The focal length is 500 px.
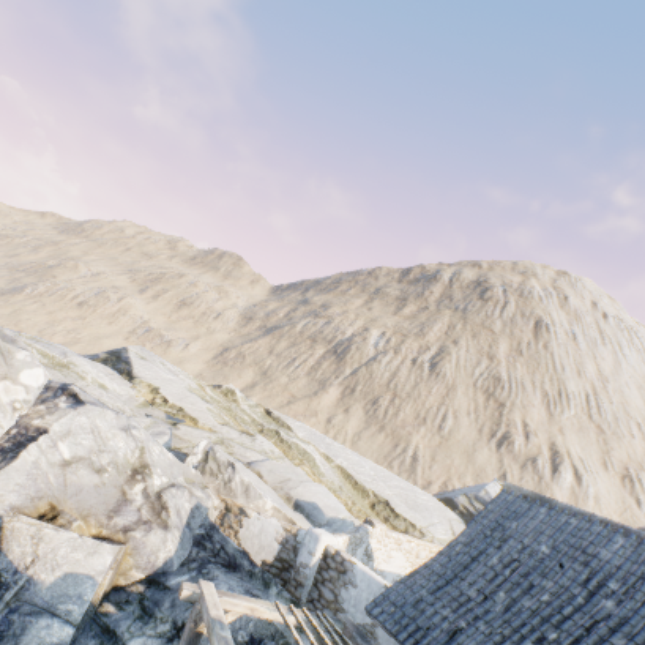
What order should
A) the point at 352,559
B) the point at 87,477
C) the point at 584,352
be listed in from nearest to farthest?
the point at 87,477 < the point at 352,559 < the point at 584,352

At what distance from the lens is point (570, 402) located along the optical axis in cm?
6998

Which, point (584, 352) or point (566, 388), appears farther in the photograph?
point (584, 352)

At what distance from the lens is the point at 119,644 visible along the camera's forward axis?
907 cm

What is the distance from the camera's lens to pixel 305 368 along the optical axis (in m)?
72.9

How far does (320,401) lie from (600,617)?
58200 millimetres

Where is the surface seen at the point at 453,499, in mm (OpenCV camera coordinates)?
(7814, 10923, 30541)

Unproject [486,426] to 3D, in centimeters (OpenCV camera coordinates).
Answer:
(1981, 1331, 6339)

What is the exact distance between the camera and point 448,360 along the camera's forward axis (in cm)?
7384

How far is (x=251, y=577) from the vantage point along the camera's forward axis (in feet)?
40.5

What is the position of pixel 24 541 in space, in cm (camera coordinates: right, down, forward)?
(-626, 463, 951)

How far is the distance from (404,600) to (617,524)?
3.74m

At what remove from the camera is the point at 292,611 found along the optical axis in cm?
834

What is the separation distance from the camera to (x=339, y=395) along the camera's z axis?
67.3m

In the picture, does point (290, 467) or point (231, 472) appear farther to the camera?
point (290, 467)

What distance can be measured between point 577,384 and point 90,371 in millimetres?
70497

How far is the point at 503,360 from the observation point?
75.8 m

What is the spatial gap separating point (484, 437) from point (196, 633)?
5860 centimetres

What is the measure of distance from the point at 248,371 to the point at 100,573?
62.4 meters

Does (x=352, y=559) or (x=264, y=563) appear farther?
(x=264, y=563)

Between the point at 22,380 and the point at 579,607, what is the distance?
12.2m

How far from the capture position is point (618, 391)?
250ft

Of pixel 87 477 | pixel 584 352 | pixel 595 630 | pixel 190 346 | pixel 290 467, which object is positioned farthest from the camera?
pixel 584 352
